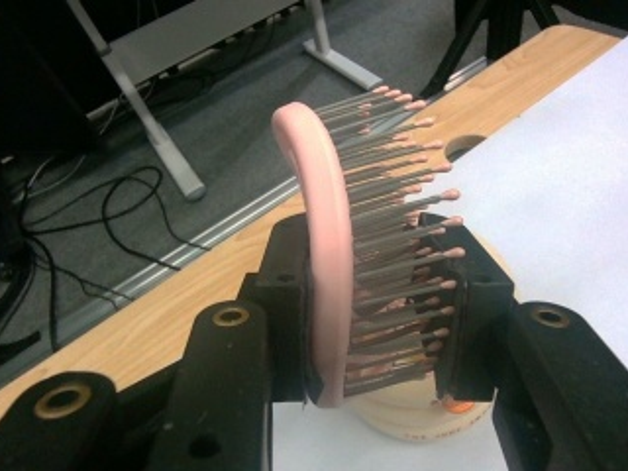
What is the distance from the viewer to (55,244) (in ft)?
4.660

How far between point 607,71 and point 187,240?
1.136 m

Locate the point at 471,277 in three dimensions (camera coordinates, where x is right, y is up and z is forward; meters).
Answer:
(0.029, -0.008, 0.078)

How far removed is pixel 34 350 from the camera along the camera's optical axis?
116.5cm

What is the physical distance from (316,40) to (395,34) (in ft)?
1.164

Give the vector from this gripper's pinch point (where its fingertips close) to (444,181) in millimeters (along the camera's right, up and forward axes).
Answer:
(103, 55, 260)

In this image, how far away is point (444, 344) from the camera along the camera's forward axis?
0.085 metres

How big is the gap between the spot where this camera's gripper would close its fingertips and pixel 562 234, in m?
0.267

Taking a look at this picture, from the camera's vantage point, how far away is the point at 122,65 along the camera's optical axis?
1419mm

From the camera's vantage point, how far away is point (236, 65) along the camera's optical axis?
6.281ft

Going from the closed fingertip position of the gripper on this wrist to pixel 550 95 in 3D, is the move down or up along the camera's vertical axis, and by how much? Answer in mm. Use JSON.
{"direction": "up", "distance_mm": 147}

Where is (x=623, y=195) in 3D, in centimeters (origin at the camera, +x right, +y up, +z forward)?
(24.1, 3.1, 32.3)

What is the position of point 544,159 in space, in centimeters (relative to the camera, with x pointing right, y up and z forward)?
(20.1, 6.6, 36.4)

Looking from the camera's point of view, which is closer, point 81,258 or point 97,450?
point 97,450

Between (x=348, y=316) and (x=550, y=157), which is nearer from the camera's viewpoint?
(x=348, y=316)

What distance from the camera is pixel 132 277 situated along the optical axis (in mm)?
1261

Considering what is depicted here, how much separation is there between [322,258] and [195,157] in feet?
5.155

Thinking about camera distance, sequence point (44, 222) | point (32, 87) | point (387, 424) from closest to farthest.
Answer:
point (387, 424), point (32, 87), point (44, 222)

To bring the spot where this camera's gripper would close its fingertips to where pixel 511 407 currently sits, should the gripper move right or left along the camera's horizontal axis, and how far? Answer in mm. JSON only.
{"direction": "right", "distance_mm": 21}

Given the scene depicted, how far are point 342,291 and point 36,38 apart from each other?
1705mm

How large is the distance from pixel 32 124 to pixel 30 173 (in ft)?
1.102

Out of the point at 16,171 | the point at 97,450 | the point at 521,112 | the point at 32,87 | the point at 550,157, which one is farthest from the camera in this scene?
the point at 16,171

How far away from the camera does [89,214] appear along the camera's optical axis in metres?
1.483

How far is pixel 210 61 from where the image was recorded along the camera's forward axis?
198.8 centimetres

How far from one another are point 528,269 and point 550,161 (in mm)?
117

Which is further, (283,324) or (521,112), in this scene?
(521,112)

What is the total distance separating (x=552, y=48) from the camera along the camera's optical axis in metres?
0.491
